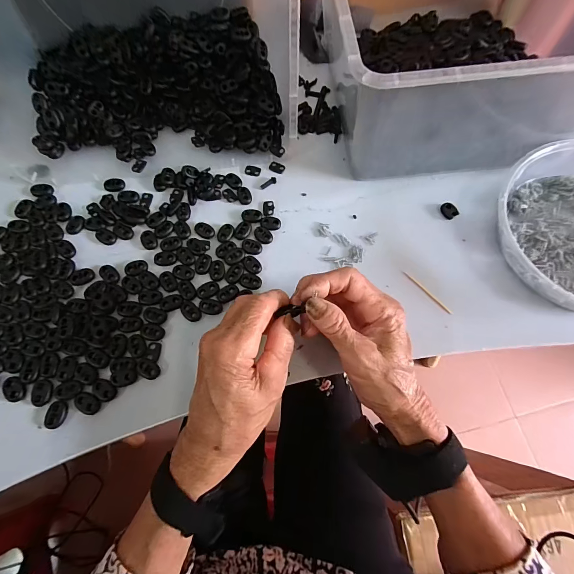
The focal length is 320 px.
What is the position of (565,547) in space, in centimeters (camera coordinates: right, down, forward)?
(39.4, 36.9, 44.8)

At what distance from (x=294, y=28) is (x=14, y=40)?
11.78 inches

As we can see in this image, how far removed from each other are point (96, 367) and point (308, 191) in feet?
0.903

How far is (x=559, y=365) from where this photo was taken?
5.216 feet

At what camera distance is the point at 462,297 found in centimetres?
31.9

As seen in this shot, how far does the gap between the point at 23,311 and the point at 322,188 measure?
32.3cm

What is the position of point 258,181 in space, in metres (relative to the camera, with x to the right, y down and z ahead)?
(-0.032, -0.120, 0.361)

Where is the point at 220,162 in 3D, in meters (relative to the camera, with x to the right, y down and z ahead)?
(-0.077, -0.145, 0.367)

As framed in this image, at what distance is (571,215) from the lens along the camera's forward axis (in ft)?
1.105

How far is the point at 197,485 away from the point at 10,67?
17.27 inches

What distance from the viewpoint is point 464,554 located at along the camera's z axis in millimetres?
230

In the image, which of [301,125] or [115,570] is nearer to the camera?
[115,570]

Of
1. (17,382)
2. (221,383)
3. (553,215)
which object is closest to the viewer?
(221,383)

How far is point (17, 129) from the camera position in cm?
33.5

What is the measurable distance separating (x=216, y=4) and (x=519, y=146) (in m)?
0.365

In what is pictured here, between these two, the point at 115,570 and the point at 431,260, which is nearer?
the point at 115,570

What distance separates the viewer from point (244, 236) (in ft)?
1.092

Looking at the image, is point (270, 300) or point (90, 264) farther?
point (90, 264)

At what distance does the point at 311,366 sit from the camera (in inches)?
11.48

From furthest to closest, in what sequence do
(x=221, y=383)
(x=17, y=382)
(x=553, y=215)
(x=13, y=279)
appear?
(x=553, y=215), (x=13, y=279), (x=17, y=382), (x=221, y=383)

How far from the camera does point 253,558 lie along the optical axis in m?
0.317

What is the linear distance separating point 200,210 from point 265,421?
0.751ft

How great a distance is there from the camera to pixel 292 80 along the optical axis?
0.299 metres
